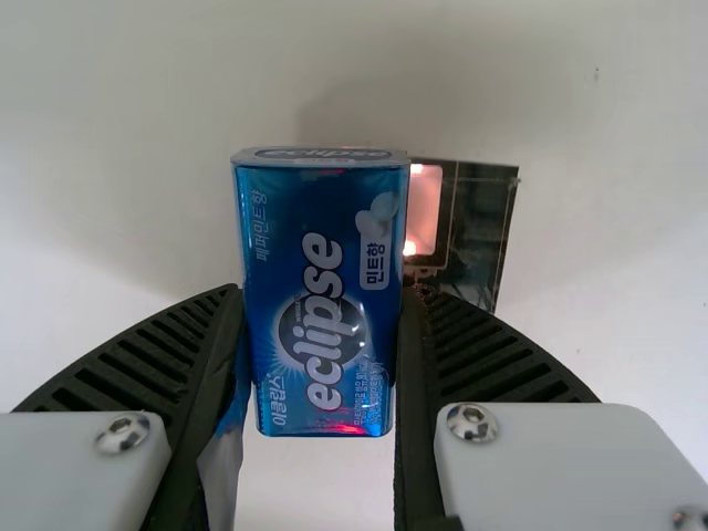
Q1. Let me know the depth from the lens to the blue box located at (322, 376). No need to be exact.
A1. It's roughly 11 cm from the lens.

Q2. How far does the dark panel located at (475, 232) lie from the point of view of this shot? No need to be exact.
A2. Roughly 12 cm from the viewpoint.

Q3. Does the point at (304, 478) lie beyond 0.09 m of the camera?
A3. yes

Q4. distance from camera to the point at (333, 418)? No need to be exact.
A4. I'd estimate 12 cm.

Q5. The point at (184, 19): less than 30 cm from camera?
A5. yes

